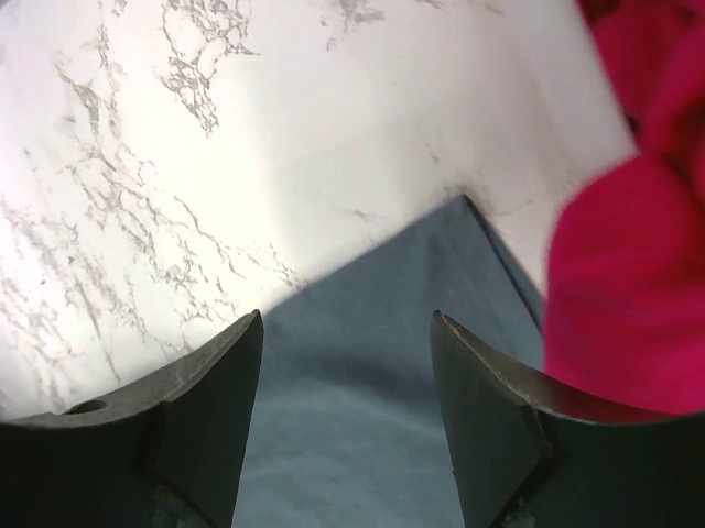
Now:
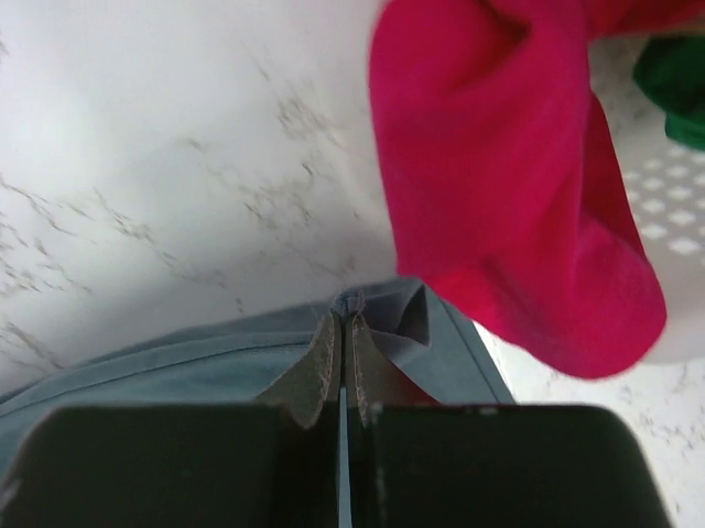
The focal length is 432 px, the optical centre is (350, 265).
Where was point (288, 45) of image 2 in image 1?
[461, 133]
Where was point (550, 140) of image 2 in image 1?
moved
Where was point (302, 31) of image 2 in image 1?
[477, 121]
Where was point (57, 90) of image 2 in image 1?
[251, 158]
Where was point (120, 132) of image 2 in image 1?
[297, 197]
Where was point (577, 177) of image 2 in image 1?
moved
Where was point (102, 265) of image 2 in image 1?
[265, 308]
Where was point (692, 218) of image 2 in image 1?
out of view
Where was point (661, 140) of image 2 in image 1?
out of view
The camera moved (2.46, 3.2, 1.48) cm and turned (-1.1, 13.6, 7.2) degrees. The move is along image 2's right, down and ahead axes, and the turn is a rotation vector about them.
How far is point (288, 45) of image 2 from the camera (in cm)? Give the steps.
Same point in image 1: (461, 133)
Lens distortion: small
Corrected for the turn = (461, 133) rotated by (1.1, -13.6, -7.2) degrees = (339, 121)
Parallax in y = 121 − 45 = 76 px
Pixels from centre = 121 − 265 = -144 px
Depth = (focal length × move down − pixels from centre × move ahead) ÷ parallax = (432 × 3.2 − (-144) × 1.48) ÷ 76 = (1382.4 − (-213.12)) ÷ 76 = 1595.52 ÷ 76 = 21.0 cm
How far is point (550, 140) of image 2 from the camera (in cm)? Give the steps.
Same point in image 1: it moved, so can't triangulate
Depth ≈ 9.5 cm
